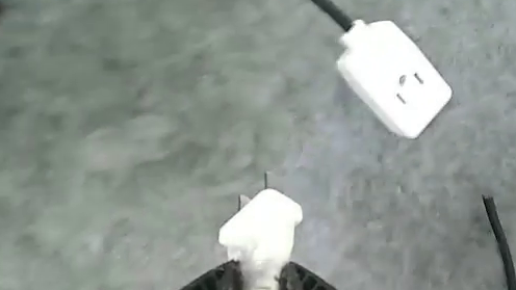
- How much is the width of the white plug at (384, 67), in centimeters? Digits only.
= 3.5
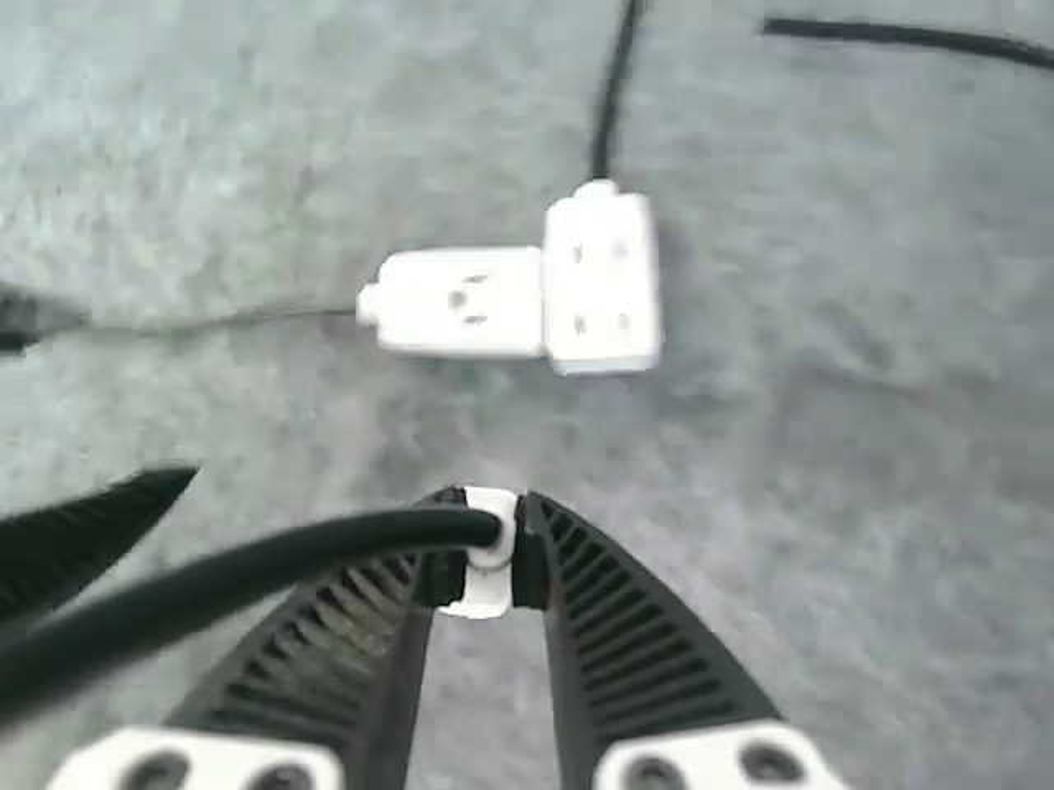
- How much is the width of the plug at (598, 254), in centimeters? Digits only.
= 3.1
